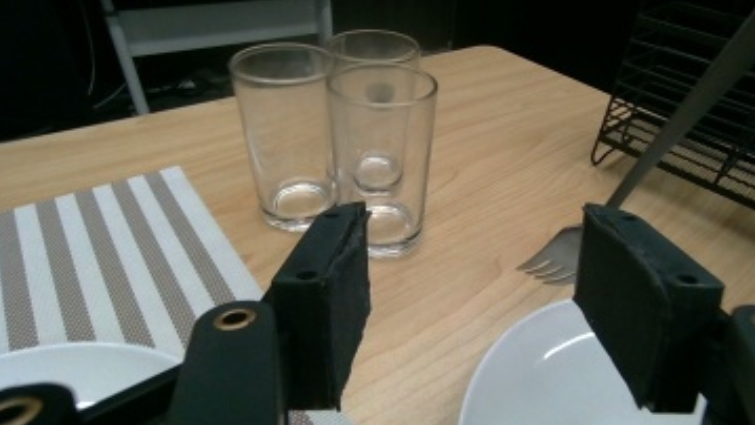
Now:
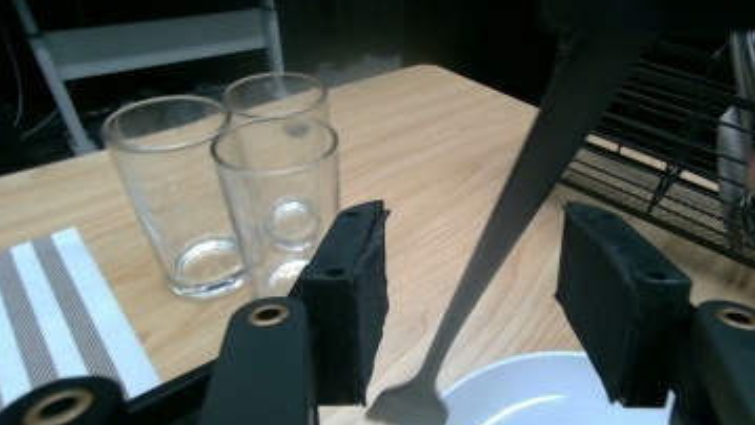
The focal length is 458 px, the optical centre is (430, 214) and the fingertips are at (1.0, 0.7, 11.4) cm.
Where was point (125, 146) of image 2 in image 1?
[248, 81]
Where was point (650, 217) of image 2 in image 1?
[718, 187]
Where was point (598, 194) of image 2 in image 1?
[665, 164]
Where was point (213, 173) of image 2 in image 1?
[321, 111]
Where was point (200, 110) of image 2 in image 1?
[307, 56]
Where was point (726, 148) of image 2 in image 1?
out of view
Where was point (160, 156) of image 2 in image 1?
[278, 92]
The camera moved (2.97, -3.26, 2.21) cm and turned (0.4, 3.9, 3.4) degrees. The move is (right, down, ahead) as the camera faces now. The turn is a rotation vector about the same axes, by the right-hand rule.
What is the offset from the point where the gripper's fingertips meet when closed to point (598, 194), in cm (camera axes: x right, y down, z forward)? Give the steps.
In image 1: (665, 164)
Lens distortion: small
With the camera's turn undone = (665, 164) rotated by (-0.4, -3.9, -3.4) degrees = (624, 156)
Parallax in y = 156 - 194 = -38 px
Pixels from centre = 156 - 214 = -58 px
Depth = (focal length · move down - pixels from centre · move ahead) / parallax = (458 · (-3.26) - (-58) · 2.21) / (-38) = (-1493.08 - (-128.18)) / (-38) = -1364.9 / (-38) = 35.9 cm
Right of the camera = (x - centre x) · depth / focal length = (598 - 430) · 35.9 / 458 = 13.2 cm
Down from the camera = (y - centre y) · depth / focal length = (194 - 214) · 35.9 / 458 = -1.6 cm
From the fingertips = (right, down, depth) - fingertips = (13.2, -1.6, 35.9) - (1.0, 0.7, 11.4) = (12.2, -2.3, 24.5) cm
Between the fingers? no
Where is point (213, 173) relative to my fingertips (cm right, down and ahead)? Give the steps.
In image 1: (321, 111)
Lens distortion: small
With the camera's turn undone = (321, 111) rotated by (-0.4, -3.9, -3.4) degrees = (282, 120)
Parallax in x = 282 - 213 = 69 px
Pixels from centre = 282 - 430 = -148 px
Depth = (focal length · move right - pixels from centre · move ahead) / parallax = (458 · 2.97 - (-148) · 2.21) / 69 = (1360.26 - (-327.08)) / 69 = 1687.34 / 69 = 24.5 cm
Right of the camera = (x - centre x) · depth / focal length = (213 - 430) · 24.5 / 458 = -11.6 cm
Down from the camera = (y - centre y) · depth / focal length = (173 - 214) · 24.5 / 458 = -2.2 cm
From the fingertips = (right, down, depth) - fingertips = (-11.6, -2.2, 24.5) - (1.0, 0.7, 11.4) = (-12.6, -2.9, 13.1) cm
Between the fingers? no
